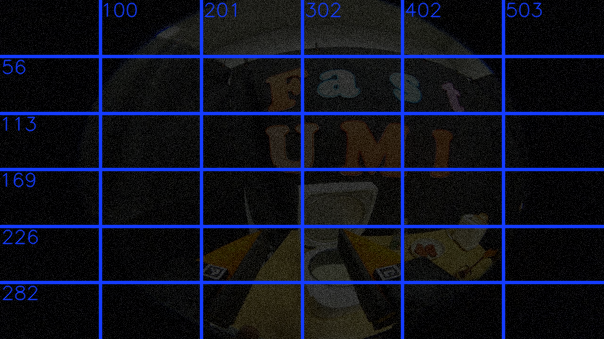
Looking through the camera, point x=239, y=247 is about 10.3 cm away.
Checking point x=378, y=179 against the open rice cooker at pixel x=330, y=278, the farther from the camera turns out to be point x=378, y=179.
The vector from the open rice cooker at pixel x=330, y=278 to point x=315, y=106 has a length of 90.5 cm.
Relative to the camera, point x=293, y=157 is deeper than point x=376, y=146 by 16.8 cm.
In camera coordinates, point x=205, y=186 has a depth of 65.9 cm.
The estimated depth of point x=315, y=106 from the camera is 75.1 cm.
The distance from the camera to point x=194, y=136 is 60.4 cm.
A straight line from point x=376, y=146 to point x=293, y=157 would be 45.5 cm long.
